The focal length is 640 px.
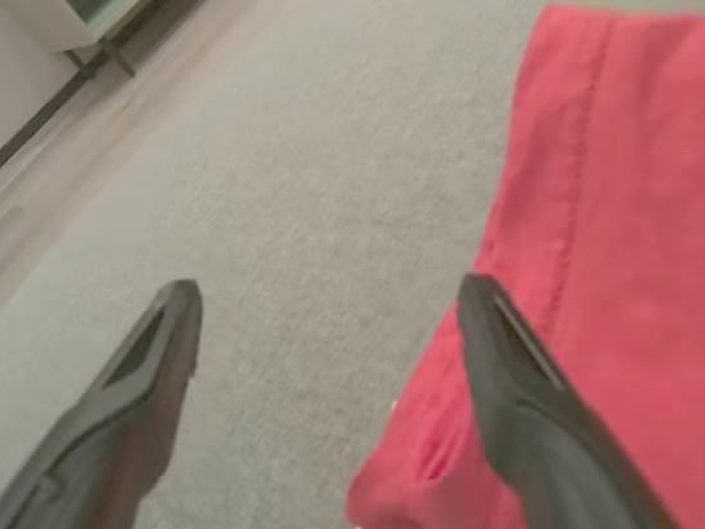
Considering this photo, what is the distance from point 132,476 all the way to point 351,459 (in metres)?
0.119

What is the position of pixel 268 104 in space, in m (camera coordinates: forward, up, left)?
(0.430, 0.109, 0.058)

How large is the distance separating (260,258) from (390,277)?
0.267 ft

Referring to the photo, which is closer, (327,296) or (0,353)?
(327,296)

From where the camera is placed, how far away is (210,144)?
0.438 metres

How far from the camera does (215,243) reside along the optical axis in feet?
1.078

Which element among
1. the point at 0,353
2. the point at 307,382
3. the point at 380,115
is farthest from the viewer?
the point at 0,353

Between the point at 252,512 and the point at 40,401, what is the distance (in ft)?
0.613

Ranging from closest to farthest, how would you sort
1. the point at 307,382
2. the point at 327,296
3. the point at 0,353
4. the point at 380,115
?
the point at 307,382 → the point at 327,296 → the point at 380,115 → the point at 0,353

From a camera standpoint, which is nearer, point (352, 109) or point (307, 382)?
point (307, 382)

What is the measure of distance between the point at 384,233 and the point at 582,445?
186mm

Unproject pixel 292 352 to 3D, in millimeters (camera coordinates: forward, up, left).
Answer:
(237, -33, 22)

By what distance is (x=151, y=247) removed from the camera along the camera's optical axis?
1.217ft

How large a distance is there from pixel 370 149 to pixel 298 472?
165 millimetres

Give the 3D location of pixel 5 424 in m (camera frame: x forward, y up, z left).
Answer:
(0.338, -0.087, 0.189)

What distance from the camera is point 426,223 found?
24.7 centimetres

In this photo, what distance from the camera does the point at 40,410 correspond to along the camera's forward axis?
0.324 metres

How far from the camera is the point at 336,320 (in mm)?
236

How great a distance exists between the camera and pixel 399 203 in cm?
26.5

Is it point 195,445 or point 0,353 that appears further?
point 0,353

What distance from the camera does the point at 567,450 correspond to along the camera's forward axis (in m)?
0.075

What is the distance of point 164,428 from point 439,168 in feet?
0.654

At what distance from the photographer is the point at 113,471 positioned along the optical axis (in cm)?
7.7
